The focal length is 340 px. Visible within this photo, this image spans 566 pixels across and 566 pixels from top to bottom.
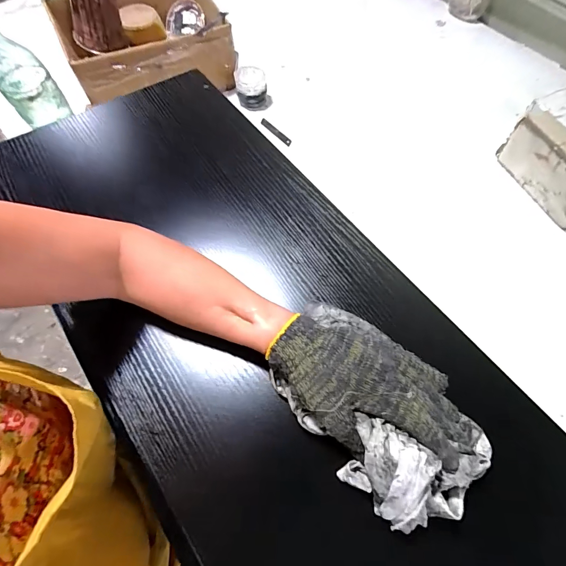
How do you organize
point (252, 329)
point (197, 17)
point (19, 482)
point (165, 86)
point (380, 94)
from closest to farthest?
point (19, 482) → point (252, 329) → point (165, 86) → point (197, 17) → point (380, 94)

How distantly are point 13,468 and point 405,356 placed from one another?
294 mm

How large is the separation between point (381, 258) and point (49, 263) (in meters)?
0.307

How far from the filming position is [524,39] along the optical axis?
92.7cm

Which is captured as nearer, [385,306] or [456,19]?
[385,306]

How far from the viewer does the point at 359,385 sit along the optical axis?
26.2 centimetres

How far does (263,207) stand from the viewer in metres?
0.622

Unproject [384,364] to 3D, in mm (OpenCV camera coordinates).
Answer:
(84, 67, 270)

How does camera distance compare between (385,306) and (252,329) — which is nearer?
(252,329)

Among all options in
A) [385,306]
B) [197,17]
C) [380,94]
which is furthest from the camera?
[380,94]

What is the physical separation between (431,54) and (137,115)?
96.9 cm

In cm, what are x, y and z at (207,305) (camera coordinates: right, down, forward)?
(-6.6, 2.1, 31.7)

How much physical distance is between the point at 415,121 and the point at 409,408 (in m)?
1.375

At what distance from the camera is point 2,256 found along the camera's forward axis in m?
0.243

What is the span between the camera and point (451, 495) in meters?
0.250

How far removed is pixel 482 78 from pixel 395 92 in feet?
1.108

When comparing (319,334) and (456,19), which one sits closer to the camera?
(319,334)

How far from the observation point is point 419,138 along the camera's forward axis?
1.401 metres

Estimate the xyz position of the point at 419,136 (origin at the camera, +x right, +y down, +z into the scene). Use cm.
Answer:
(58.0, -61.2, 138.4)

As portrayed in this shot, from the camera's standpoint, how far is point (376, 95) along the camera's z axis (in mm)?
1343

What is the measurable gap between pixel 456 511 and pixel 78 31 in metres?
0.981

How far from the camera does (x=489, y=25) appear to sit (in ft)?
3.084

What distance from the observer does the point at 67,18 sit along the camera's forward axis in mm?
777
